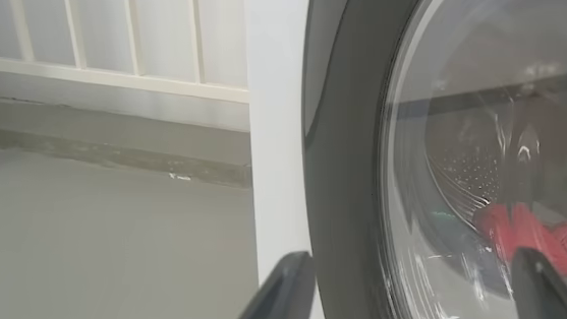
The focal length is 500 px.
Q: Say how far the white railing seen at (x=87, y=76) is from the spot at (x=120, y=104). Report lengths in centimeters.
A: Approx. 13 cm
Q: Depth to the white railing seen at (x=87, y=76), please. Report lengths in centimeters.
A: Approx. 163 cm
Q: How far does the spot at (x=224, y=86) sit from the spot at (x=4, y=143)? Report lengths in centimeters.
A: Approx. 73 cm
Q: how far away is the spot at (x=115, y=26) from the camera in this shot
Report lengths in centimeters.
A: Approx. 158 cm
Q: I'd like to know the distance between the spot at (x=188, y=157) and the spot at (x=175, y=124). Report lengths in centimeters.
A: Approx. 22 cm
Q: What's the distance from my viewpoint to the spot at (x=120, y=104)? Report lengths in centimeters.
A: Approx. 172 cm
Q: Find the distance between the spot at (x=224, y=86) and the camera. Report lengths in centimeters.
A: Approx. 151 cm
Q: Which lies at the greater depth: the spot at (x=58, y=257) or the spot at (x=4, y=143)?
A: The spot at (x=4, y=143)
